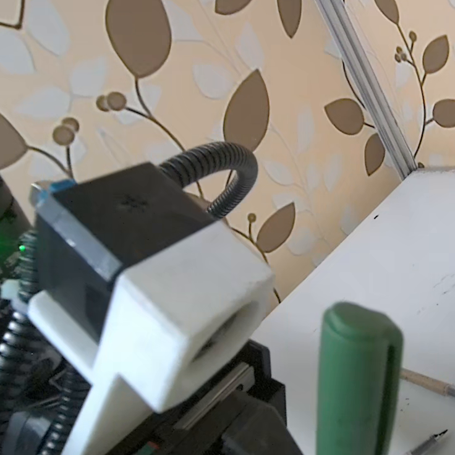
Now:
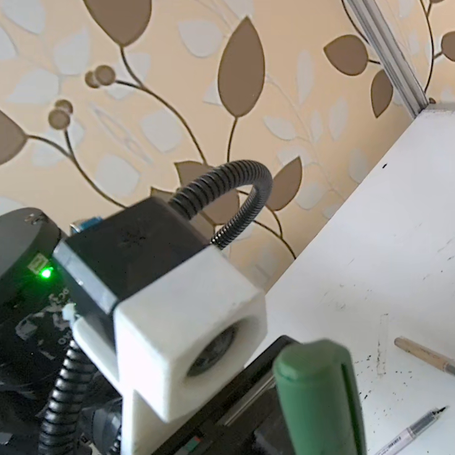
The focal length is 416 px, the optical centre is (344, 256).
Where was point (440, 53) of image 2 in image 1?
[431, 119]
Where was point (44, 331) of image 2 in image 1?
moved
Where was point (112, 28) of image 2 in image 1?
[130, 60]
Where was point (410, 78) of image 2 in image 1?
[401, 143]
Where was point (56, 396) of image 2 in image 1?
moved
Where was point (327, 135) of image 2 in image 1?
[322, 185]
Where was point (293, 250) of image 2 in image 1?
[279, 294]
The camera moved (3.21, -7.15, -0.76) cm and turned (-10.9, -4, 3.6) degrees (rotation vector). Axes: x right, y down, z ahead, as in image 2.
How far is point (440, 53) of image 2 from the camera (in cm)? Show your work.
Same point in image 1: (431, 119)
Lens distortion: small, but non-square pixels can throw off triangulation
Depth by eye ≈ 76.0 cm
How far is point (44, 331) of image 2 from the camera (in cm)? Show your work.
Same point in image 1: it moved, so can't triangulate
Depth by eye ≈ 16.4 cm
